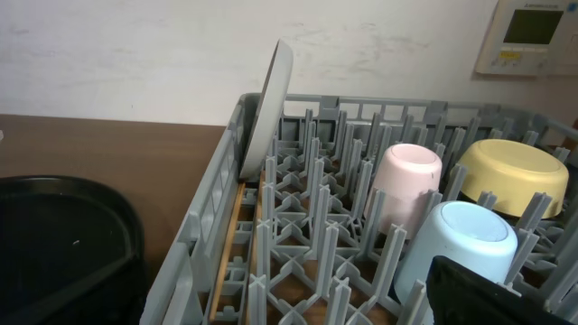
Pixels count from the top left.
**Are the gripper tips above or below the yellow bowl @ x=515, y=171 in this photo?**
Below

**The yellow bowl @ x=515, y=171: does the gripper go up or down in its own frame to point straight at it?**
Down

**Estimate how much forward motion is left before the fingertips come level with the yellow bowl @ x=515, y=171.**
21.1 cm

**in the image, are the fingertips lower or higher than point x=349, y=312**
Higher

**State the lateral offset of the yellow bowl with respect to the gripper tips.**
Right 24.6 cm

